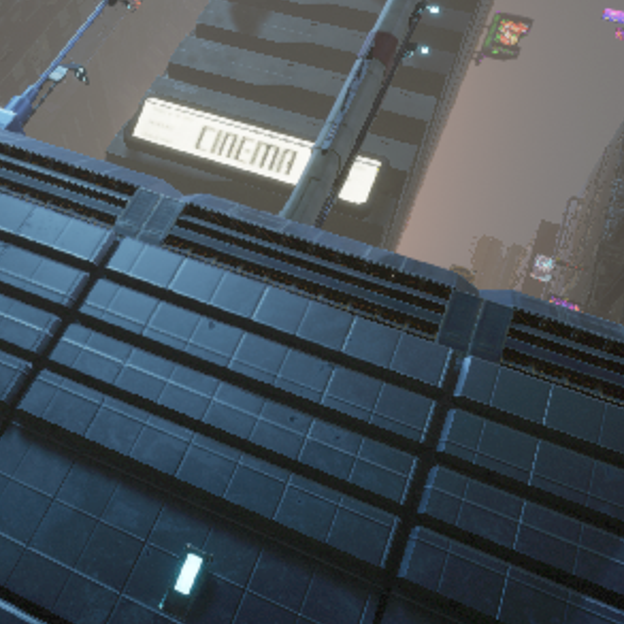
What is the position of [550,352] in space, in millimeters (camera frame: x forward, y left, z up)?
(11570, -3645, -658)

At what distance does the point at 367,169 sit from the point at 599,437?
60.9 ft

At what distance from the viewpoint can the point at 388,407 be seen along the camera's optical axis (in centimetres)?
1033

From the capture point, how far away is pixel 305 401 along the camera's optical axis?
10.3 m

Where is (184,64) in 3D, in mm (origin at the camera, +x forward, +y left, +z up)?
(30930, 6033, 11320)

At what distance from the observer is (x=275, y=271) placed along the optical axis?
39.5ft

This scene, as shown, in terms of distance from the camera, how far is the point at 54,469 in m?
9.55

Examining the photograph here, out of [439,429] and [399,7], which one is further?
[399,7]

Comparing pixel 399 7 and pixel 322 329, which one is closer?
pixel 322 329

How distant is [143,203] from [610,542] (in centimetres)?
910

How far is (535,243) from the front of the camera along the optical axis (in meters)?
55.1

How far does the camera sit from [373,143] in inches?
1145

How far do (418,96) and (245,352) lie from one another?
23.0 meters

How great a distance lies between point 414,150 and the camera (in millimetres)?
29044

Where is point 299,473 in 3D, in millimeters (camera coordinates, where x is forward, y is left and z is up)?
(9903, 251, -2347)

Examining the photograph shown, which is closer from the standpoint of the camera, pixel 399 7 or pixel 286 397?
pixel 286 397

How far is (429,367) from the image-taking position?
1074cm

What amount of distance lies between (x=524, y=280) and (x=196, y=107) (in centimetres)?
3230

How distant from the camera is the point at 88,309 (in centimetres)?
1074

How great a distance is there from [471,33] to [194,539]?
37.2 m

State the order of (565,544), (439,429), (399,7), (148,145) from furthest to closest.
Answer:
(148,145) > (399,7) > (439,429) > (565,544)

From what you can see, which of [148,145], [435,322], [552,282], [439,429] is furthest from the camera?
[552,282]

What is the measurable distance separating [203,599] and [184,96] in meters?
25.3
